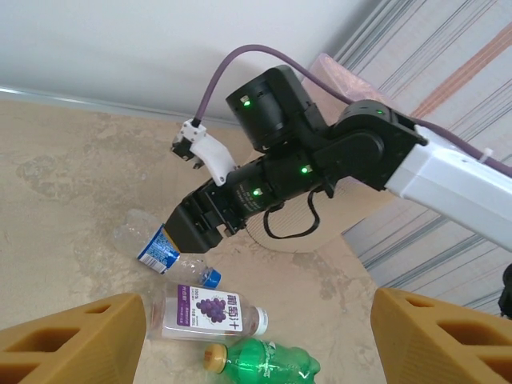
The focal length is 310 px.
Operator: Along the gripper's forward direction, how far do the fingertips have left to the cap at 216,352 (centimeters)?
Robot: 17.4 cm
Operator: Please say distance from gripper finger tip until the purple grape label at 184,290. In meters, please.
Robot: 0.327 m
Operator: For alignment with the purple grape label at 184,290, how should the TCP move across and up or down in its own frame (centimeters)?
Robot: Left: 8.9 cm, down: 21.5 cm
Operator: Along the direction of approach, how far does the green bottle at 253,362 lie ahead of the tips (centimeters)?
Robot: 17.5 cm
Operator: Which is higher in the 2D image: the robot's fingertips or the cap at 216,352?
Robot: The robot's fingertips
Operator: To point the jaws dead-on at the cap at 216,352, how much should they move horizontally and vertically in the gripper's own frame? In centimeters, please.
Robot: Left: 4.5 cm, down: 26.0 cm
